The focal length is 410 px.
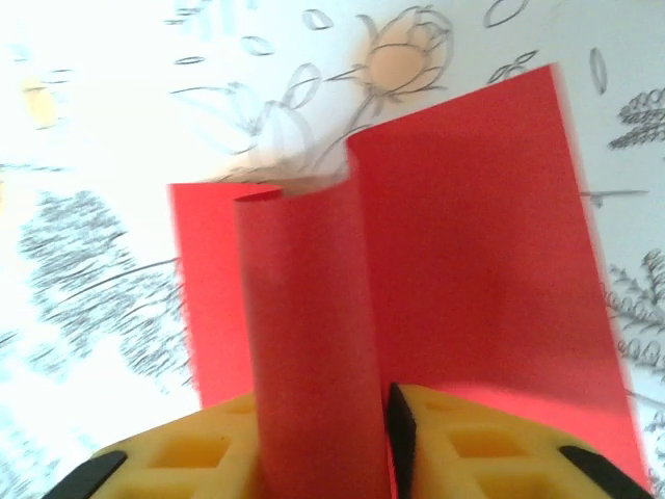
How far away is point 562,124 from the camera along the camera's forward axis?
83mm

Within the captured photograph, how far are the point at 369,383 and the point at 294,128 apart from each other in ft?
0.20

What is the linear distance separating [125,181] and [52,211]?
0.03 m

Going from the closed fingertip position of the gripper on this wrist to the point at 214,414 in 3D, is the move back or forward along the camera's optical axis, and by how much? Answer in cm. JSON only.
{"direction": "back", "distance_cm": 1.8}

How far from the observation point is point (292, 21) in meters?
0.09

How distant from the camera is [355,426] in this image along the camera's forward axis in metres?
0.07

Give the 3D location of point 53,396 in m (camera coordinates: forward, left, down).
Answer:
(0.147, 0.104, 0.054)

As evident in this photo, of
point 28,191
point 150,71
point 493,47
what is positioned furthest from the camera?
point 28,191

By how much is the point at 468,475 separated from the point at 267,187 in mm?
76

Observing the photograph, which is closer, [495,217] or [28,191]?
[495,217]

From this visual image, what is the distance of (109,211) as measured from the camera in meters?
0.12

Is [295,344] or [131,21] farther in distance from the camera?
[131,21]

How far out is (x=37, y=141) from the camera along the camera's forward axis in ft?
0.39

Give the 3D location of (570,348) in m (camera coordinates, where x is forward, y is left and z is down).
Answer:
(0.092, -0.054, 0.023)

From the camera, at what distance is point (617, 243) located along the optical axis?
85 mm

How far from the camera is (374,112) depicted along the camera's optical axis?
92mm

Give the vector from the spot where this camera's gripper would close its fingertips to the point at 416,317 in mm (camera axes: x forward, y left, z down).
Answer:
(7, -19, -19)

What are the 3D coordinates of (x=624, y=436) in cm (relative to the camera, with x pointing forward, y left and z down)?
(9.4, -6.8, 4.4)

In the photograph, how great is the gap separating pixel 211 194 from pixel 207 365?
0.167 feet

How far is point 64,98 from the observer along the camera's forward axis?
4.48 inches

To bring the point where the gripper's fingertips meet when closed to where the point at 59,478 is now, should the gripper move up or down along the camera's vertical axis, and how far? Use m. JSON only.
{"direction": "down", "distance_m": 0.055}

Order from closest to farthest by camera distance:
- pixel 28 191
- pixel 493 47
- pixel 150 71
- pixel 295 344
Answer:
pixel 295 344 → pixel 493 47 → pixel 150 71 → pixel 28 191

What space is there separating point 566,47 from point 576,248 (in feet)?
0.14

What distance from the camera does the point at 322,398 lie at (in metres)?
0.06

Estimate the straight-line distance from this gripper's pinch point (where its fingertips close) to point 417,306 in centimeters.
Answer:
2.9

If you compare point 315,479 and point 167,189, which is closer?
point 315,479

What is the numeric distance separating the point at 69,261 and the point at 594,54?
0.495 feet
